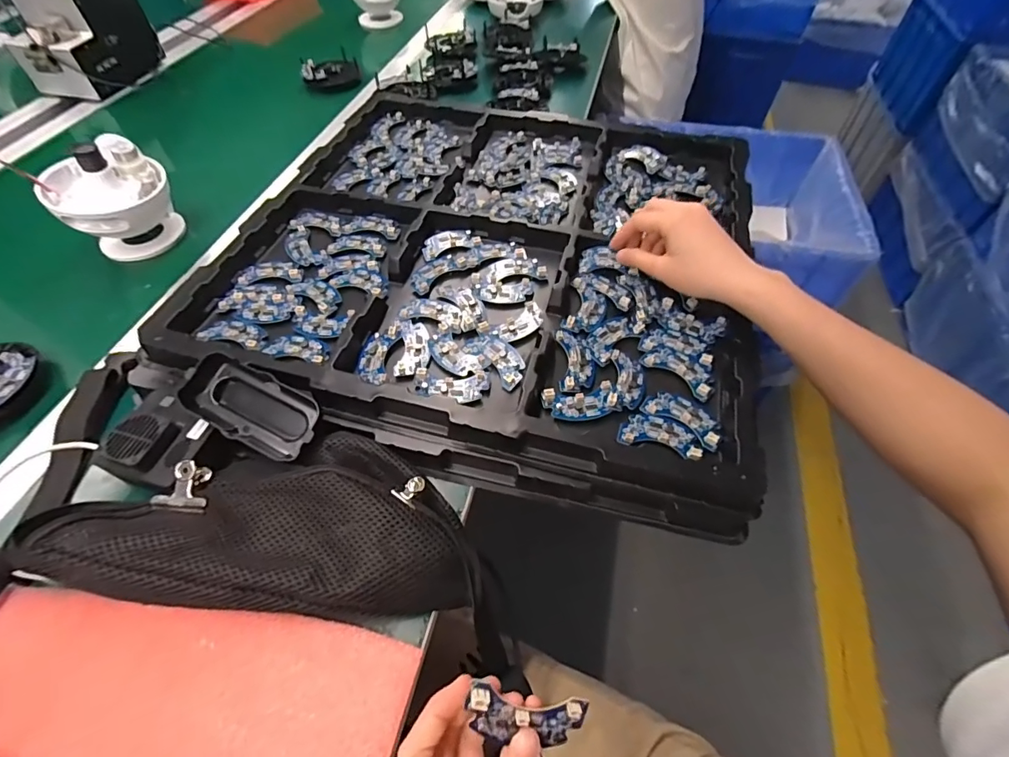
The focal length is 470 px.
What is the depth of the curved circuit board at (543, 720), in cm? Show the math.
Edges: (465, 700), (583, 722)
Physical size: about 6.3 cm
Size in pixels = sqrt((583 - 465)^2 + (722 - 700)^2) = 120 px
Depth = focal length * physical size / size in pixels = 470 * 6.3 / 120 = 24.7 cm
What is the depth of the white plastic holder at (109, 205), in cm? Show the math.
Edges: (64, 159), (175, 245)
Physical size: about 16.3 cm
Size in pixels = sqrt((175 - 64)^2 + (245 - 159)^2) = 140 px
Depth = focal length * physical size / size in pixels = 470 * 16.3 / 140 = 54.7 cm
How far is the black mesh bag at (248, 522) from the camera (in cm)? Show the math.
Edges: (0, 558), (458, 519)
Physical size: about 32.4 cm
Size in pixels = sqrt((458 - 0)^2 + (558 - 519)^2) = 460 px
Depth = focal length * physical size / size in pixels = 470 * 32.4 / 460 = 33.1 cm
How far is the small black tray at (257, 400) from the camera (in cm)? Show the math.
Edges: (187, 378), (312, 439)
Physical size: about 11.2 cm
Size in pixels = sqrt((312 - 187)^2 + (439 - 378)^2) = 139 px
Depth = focal length * physical size / size in pixels = 470 * 11.2 / 139 = 37.9 cm
